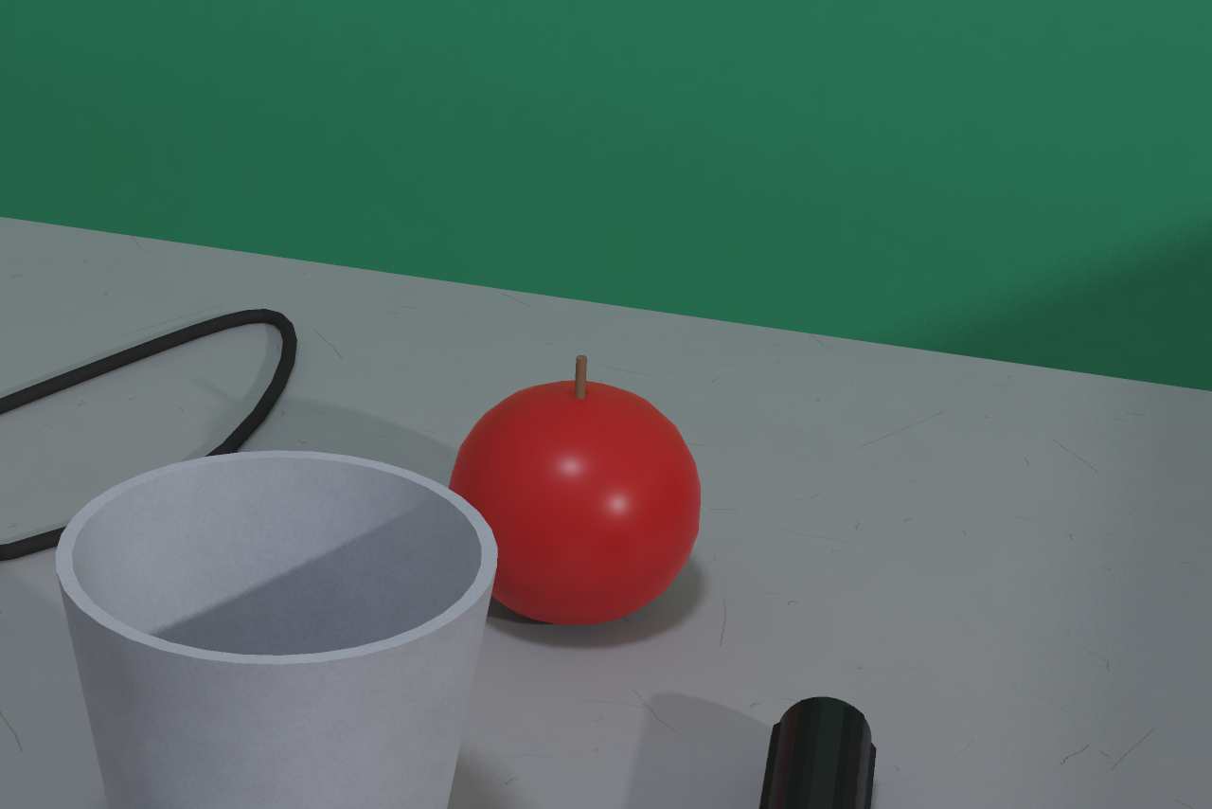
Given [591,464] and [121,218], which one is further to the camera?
[121,218]

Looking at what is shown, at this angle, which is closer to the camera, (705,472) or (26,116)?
(705,472)

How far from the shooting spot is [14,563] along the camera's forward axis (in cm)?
67.8

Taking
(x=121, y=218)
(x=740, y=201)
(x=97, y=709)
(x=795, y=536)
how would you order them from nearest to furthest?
(x=97, y=709)
(x=795, y=536)
(x=740, y=201)
(x=121, y=218)

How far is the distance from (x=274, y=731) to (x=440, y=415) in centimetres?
27.4

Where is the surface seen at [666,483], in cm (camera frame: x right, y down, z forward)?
(1.4, 1.8, 64.1)

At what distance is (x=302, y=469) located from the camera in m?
0.56

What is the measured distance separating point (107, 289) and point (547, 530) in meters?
0.24

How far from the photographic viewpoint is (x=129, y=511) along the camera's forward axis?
1.775ft

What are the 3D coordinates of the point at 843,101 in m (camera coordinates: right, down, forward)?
(0.076, -0.097, 0.899)

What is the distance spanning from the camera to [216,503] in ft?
1.82

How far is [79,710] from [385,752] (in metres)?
0.14

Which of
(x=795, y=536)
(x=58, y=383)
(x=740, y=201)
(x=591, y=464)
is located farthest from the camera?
(x=740, y=201)

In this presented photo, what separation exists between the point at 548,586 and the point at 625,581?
1.8cm

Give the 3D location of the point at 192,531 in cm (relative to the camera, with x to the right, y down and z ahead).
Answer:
(-8.2, 2.5, 55.3)

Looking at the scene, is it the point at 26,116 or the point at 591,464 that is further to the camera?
the point at 26,116

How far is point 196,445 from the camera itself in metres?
0.74

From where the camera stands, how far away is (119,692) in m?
0.50

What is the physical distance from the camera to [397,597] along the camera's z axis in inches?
21.91

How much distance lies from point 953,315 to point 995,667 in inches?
11.04

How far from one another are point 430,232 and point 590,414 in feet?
1.06

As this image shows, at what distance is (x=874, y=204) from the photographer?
911 millimetres

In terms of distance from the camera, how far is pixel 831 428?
0.77m
